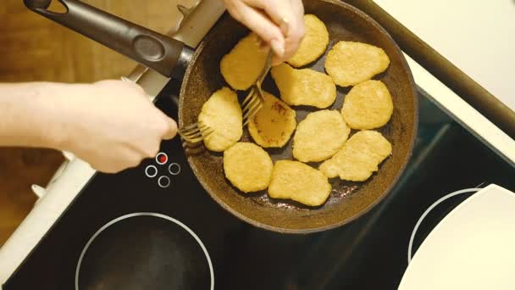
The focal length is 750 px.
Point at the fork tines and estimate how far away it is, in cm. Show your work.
Pixel: (195, 132)
Endpoints: (179, 134), (213, 130)
Apparent size = √((213 − 179)² + (134 − 130)²) = 34 px
Actual size ≈ 3.6 cm
Depth = focal length × actual size / apparent size = 750 × 3.6 / 34 = 79.4 cm
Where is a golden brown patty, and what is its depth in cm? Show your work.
Pixel: (358, 157)
Endpoints: (326, 175), (387, 140)
Apparent size = √((387 − 326)² + (175 − 140)²) = 70 px
Actual size ≈ 7.5 cm
Depth = focal length × actual size / apparent size = 750 × 7.5 / 70 = 80.4 cm
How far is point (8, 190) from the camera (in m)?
1.053
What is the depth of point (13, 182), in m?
1.057
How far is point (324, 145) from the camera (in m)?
0.803
